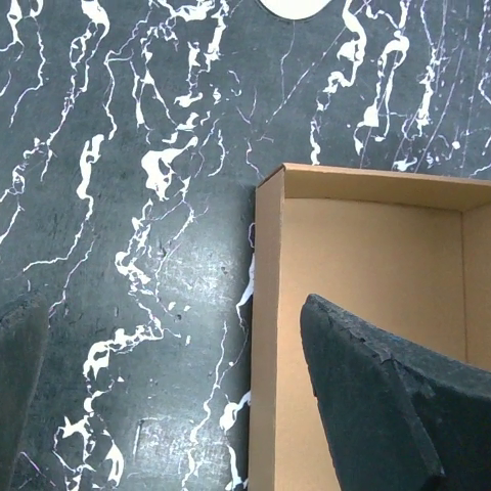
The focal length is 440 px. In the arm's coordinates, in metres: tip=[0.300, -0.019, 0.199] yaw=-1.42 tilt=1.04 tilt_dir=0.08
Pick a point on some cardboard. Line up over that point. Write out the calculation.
Cardboard: at (473, 263)
Where the gripper would land: (144, 312)
Offset right in the picture ≈ 0.264 m
Offset up in the picture ≈ 0.041 m
Picture right, in the arm's axes = (cos(yaw), sin(yaw)) = (cos(-1.42), sin(-1.42)) = (0.150, -0.989)
Picture up, in the arm's axes = (-sin(yaw), cos(yaw)) = (0.989, 0.150)
Move = offset right * picture right + offset up * picture up = 0.264 * (0.150, -0.989) + 0.041 * (0.989, 0.150) = (0.080, -0.255) m
Goal = tip + move = (0.300, -0.019) + (0.080, -0.255) = (0.380, -0.274) m
Length of the move = sqrt(0.080^2 + (-0.255)^2) = 0.267 m
Lined up before moving (within 0.02 m)? 0.267 >= 0.02, so no
